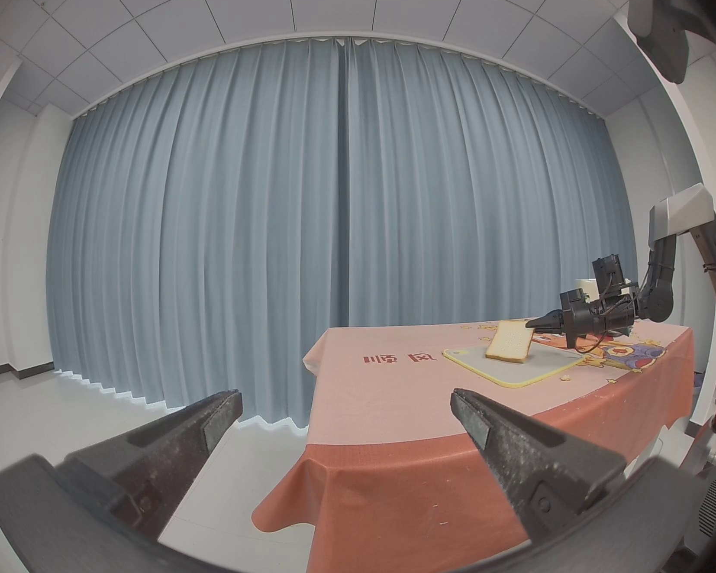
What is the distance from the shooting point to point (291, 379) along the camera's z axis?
120.3 cm

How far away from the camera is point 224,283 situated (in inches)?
46.39

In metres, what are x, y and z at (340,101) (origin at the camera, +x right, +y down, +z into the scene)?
(-0.094, -1.205, 1.222)

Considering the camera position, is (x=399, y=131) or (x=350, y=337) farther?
(x=399, y=131)

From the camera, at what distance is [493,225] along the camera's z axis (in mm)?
1330

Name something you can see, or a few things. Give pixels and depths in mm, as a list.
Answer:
- bread (511, 341): 390 mm

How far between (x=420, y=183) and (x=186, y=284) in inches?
60.01

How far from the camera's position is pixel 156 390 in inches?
44.66

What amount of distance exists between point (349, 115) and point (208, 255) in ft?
3.969

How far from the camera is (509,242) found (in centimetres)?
135.3

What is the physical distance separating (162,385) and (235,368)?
628 mm

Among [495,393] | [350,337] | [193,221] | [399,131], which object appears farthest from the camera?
[399,131]

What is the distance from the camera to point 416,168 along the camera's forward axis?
1.245 metres

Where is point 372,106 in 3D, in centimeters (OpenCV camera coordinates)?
(11.9, -116.9, 124.0)

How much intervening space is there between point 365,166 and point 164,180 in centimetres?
133.5

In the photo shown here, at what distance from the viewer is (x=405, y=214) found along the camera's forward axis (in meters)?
1.287

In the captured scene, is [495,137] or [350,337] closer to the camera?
[350,337]

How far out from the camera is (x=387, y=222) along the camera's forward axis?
123.1cm
